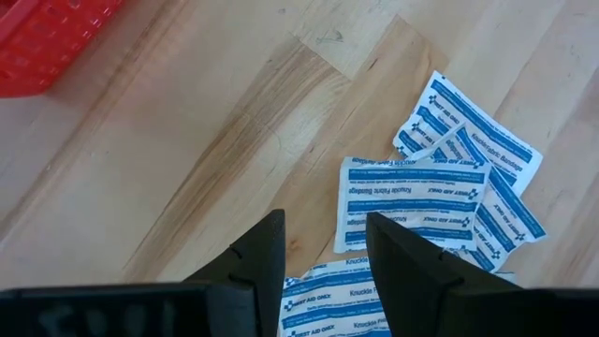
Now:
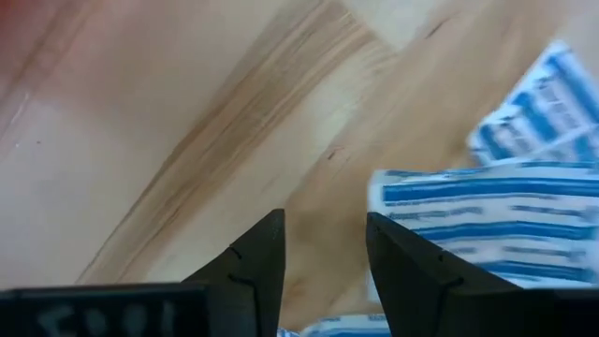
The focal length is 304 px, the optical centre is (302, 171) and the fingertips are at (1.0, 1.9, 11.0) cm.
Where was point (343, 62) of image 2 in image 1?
[315, 87]
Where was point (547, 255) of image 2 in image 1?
[449, 222]
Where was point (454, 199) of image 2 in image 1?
[394, 181]
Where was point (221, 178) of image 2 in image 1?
[238, 169]
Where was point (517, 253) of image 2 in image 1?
[432, 221]
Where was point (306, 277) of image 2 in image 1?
[301, 235]
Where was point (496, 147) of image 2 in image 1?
[412, 144]
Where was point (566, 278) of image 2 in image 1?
[461, 238]
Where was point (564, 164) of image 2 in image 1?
[459, 161]
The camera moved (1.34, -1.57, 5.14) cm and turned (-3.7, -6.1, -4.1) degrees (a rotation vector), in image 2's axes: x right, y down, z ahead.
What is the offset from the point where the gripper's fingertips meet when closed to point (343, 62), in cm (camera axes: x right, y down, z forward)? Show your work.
In image 1: (315, 87)
Lens distortion: small, but the parallax is too slight for a reliable depth
Depth ~ 10.9 cm
Right of the camera = (x - centre x) * depth / focal length = (343 - 302) * 10.9 / 304 = 1.5 cm
Down from the camera = (y - centre y) * depth / focal length = (62 - 171) * 10.9 / 304 = -3.9 cm
From the fingertips = (right, down, depth) - fingertips = (1.5, -3.9, 10.9) - (1.0, 1.9, 11.0) = (0.5, -5.8, -0.1) cm
Would closing now pinch that exact spot? no
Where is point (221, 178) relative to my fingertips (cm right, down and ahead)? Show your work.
In image 1: (238, 169)
Lens distortion: small
With the camera's turn undone = (238, 169) rotated by (3.7, 6.1, 4.1) degrees = (272, 146)
Disparity in x = 272 - 221 = 51 px
Pixels from centre = 272 - 302 = -30 px
Depth = (focal length * move right - pixels from centre * move ahead) / disparity = (304 * 1.34 - (-30) * 5.14) / 51 = (407.36 - (-154.2)) / 51 = 561.56 / 51 = 11.0 cm
Right of the camera = (x - centre x) * depth / focal length = (221 - 302) * 11.0 / 304 = -2.9 cm
Down from the camera = (y - centre y) * depth / focal length = (178 - 171) * 11.0 / 304 = 0.3 cm
From the fingertips = (right, down, depth) - fingertips = (-2.9, 0.3, 11.0) - (1.0, 1.9, 11.0) = (-3.9, -1.6, 0.0) cm
Would closing now pinch that exact spot? maybe
